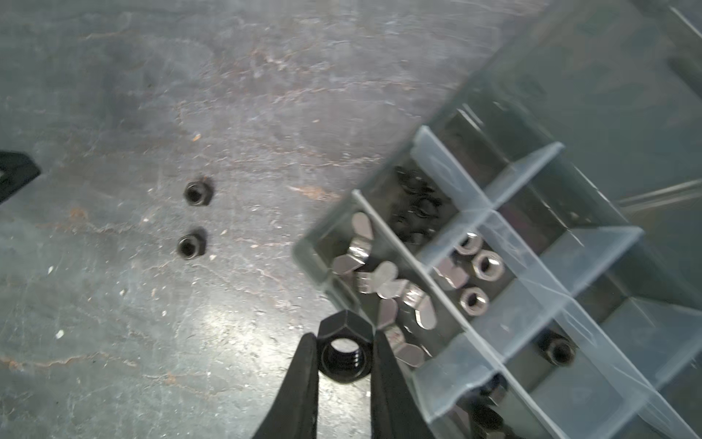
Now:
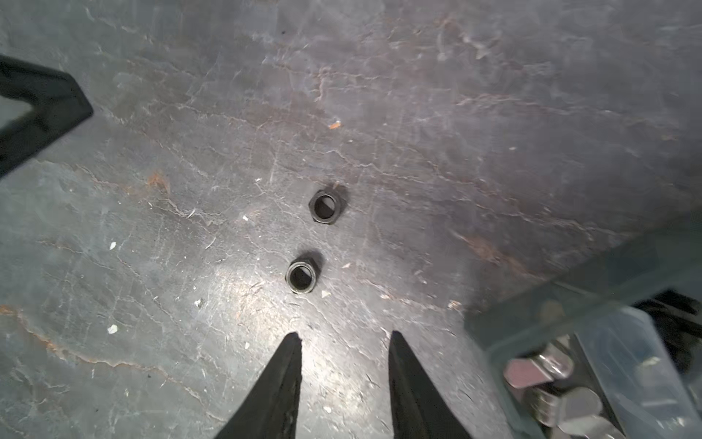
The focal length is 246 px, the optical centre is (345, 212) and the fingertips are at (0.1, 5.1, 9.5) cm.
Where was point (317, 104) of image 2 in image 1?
[181, 127]
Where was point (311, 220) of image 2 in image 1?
[191, 207]
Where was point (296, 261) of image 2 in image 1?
[183, 237]
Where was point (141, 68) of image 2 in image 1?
[52, 135]
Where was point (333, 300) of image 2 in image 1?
[219, 259]
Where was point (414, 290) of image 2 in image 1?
[273, 235]
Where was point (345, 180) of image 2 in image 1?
[210, 173]
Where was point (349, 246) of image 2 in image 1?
[222, 218]
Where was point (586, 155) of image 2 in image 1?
[362, 112]
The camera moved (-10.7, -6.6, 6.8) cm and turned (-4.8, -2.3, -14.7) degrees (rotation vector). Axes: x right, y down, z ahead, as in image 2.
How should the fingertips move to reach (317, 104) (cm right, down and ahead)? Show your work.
Match in image 1: (181, 127)
Lens distortion: small
With the camera's turn undone = (181, 127) rotated by (4.8, 2.3, 14.7) degrees = (218, 67)
Disparity in x = 218 - 317 = -99 px
Pixels from centre = 218 - 345 = -127 px
Depth = (focal length * move right - pixels from centre * move ahead) / disparity = (246 * (-10.7) - (-127) * 6.8) / (-99) = (-2632.2 - (-863.6)) / (-99) = -1768.6 / (-99) = 17.9 cm
Right of the camera ~ -2.0 cm
Down from the camera ~ -7.3 cm
Offset = (right, down, depth) - fingertips = (-2.0, -7.3, 17.9) - (0.1, 5.1, 9.5) = (-2.1, -12.4, 8.4) cm
Between the fingers? no
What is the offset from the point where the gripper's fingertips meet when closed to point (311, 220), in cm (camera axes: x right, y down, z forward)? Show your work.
Match in image 1: (191, 207)
Lens distortion: small
With the camera's turn undone = (191, 207) rotated by (4.8, 2.3, 14.7) degrees = (211, 150)
Disparity in x = 211 - 311 = -100 px
Pixels from centre = 211 - 345 = -134 px
Depth = (focal length * move right - pixels from centre * move ahead) / disparity = (246 * (-10.7) - (-134) * 6.8) / (-100) = (-2632.2 - (-911.2)) / (-100) = -1721 / (-100) = 17.2 cm
Right of the camera = (x - centre x) * depth / focal length = (311 - 345) * 17.2 / 246 = -2.4 cm
Down from the camera = (y - centre y) * depth / focal length = (220 - 212) * 17.2 / 246 = 0.6 cm
Offset = (right, down, depth) - fingertips = (-2.4, 0.6, 17.2) - (0.1, 5.1, 9.5) = (-2.5, -4.5, 7.7) cm
Between the fingers? no
